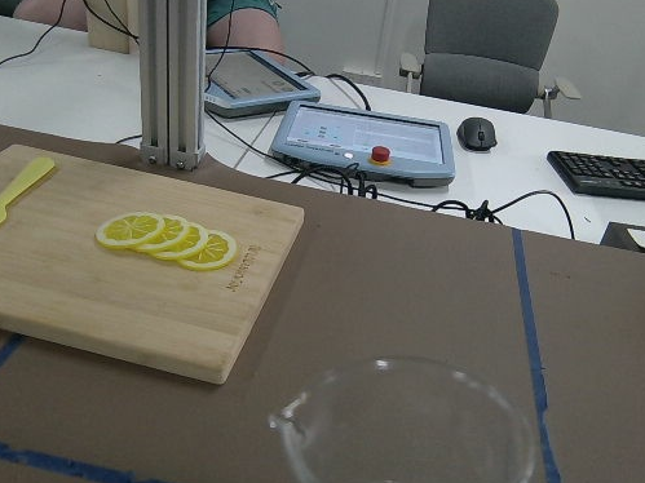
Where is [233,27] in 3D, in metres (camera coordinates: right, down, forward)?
(-0.214, -0.513, 1.421)

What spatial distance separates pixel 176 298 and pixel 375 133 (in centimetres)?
63.1

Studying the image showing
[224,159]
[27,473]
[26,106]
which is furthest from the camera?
[26,106]

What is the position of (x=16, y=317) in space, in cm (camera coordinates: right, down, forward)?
(-22.5, 5.5, 45.0)

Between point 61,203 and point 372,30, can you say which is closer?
point 61,203

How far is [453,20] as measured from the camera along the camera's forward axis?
1991 millimetres

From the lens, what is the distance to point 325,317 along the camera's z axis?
1.688 feet

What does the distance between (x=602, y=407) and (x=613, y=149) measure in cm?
87.5

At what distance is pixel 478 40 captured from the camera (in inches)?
79.56

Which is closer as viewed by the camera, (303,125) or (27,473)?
(27,473)

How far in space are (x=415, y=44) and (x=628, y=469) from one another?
2.254 m

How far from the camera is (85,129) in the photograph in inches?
38.45

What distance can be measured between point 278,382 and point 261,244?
153mm

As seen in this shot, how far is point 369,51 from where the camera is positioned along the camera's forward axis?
248.8 centimetres

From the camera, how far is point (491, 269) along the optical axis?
604 mm

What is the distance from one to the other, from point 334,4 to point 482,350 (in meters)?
2.183

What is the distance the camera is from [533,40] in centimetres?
199.8

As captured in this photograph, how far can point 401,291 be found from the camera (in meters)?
0.557

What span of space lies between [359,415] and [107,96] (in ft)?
3.502

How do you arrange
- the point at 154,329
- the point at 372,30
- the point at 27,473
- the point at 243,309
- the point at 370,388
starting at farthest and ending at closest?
the point at 372,30
the point at 243,309
the point at 154,329
the point at 27,473
the point at 370,388

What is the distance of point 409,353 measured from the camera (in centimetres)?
49.1

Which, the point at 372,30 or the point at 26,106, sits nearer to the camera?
the point at 26,106

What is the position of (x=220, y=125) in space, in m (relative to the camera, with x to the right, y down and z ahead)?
(-0.178, -0.203, 1.046)
